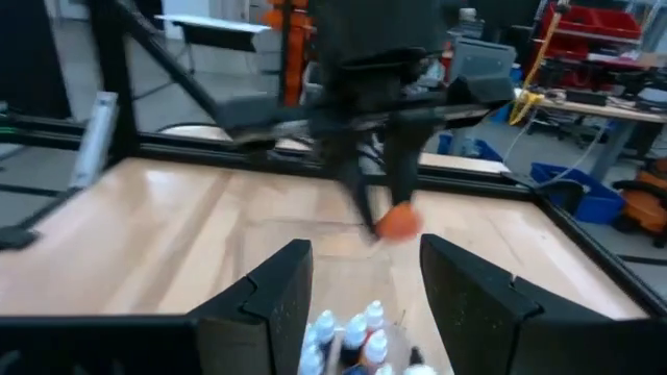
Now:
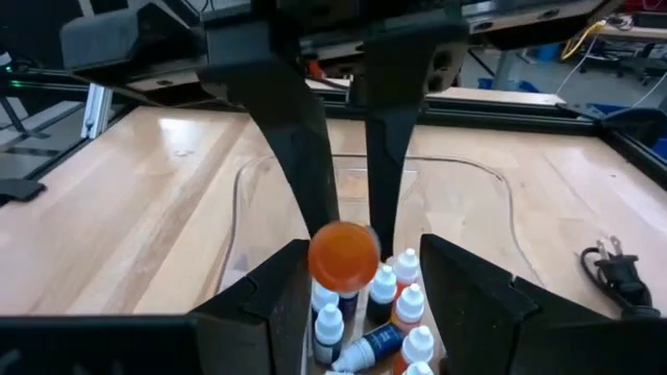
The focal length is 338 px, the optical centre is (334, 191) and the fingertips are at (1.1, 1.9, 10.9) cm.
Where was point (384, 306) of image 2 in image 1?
[354, 351]
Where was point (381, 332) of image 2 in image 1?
[353, 372]
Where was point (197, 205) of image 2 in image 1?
[188, 256]
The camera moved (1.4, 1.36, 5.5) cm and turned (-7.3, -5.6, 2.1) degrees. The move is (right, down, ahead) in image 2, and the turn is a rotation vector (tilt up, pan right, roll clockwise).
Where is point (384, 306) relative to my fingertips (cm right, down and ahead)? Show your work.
In image 1: (354, 351)
Lens distortion: small
Without the rotation = (354, 351) rotated by (7.3, 5.6, -2.1) degrees = (391, 301)
Disparity in x = 391 - 384 = 7 px, too small to triangulate
Estimated depth ≈ 22.0 cm
Right of the camera = (x - centre x) × depth / focal length = (384 - 334) × 22.0 / 338 = 3.3 cm
Down from the camera = (y - centre y) × depth / focal length = (306 - 191) × 22.0 / 338 = 7.5 cm
From the fingertips = (right, down, depth) - fingertips = (3.3, 7.5, 22.0) - (1.1, 1.9, 10.9) = (2.2, 5.6, 11.1) cm
Would closing now pinch that exact spot? no
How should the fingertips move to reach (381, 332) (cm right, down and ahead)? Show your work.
In image 1: (353, 372)
Lens distortion: small
Without the rotation = (353, 372) rotated by (7.3, 5.6, -2.1) degrees = (390, 320)
Disparity in y = 320 - 332 = -12 px
Pixels from centre = 320 - 191 = 129 px
Depth = (focal length × move down - pixels from centre × move ahead) / disparity = (338 × 1.36 - 129 × 5.5) / (-12) = (459.68 - 709.5) / (-12) = -249.82 / (-12) = 20.8 cm
Right of the camera = (x - centre x) × depth / focal length = (381 - 334) × 20.8 / 338 = 2.9 cm
Down from the camera = (y - centre y) × depth / focal length = (332 - 191) × 20.8 / 338 = 8.7 cm
From the fingertips = (right, down, depth) - fingertips = (2.9, 8.7, 20.8) - (1.1, 1.9, 10.9) = (1.8, 6.8, 9.9) cm
Would closing now pinch that exact spot? no
